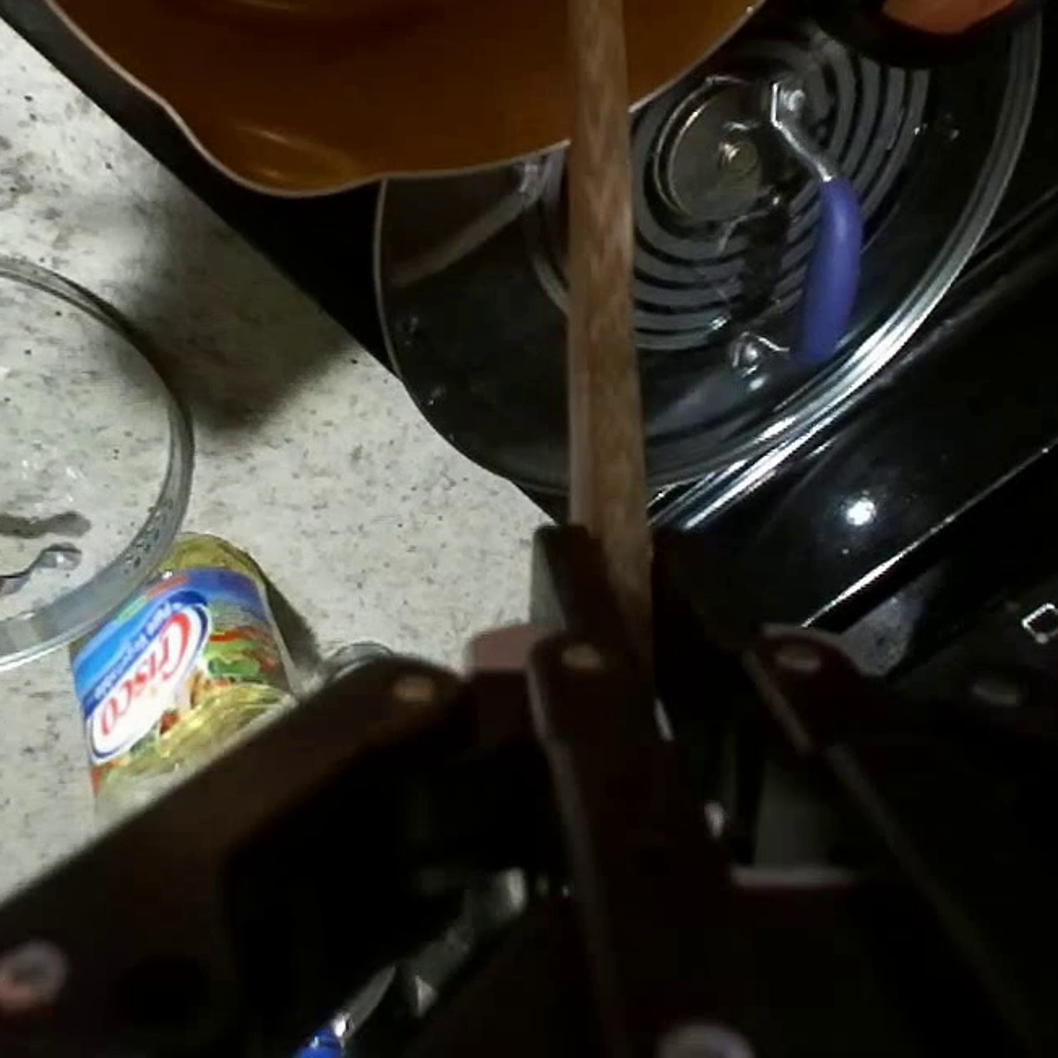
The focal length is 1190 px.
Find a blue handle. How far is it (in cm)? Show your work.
Pixel: (836, 252)
Edges: (821, 363), (846, 179)
Size in the image = √((846 - 821)² + (363 - 179)²) = 186 px
Physical size ≈ 7.2 cm
Distance from the camera = focal length · physical size / size in the image = 1190 · 7.2 / 186 = 46.1 cm
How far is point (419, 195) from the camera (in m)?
0.457
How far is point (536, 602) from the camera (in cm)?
15.7
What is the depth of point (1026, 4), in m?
0.297
